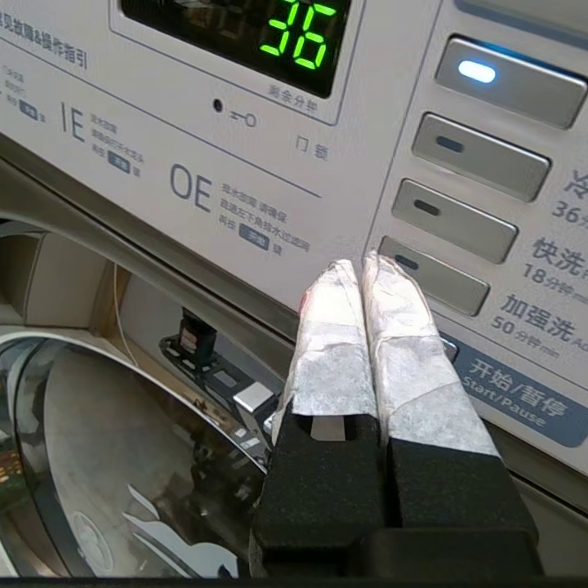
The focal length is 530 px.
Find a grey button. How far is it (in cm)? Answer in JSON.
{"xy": [483, 158], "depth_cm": 11.4}
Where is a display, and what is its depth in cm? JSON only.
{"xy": [279, 35], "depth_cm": 12.8}
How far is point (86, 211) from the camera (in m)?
0.203
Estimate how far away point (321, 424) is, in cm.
8.6
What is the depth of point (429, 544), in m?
0.065
